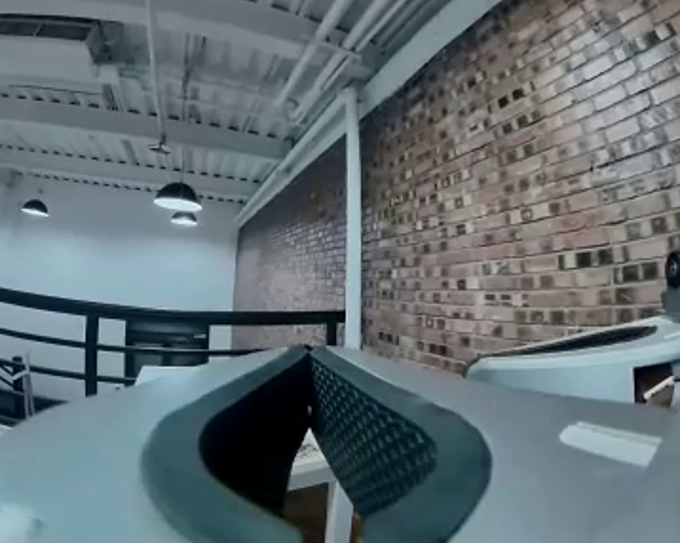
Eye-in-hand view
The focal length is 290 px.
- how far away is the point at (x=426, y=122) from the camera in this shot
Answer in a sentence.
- It's about 1.43 m away.
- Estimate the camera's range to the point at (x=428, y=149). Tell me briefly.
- 1.43 m, roughly.
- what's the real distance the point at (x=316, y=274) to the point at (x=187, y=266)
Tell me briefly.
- About 3.78 m, straight-line.
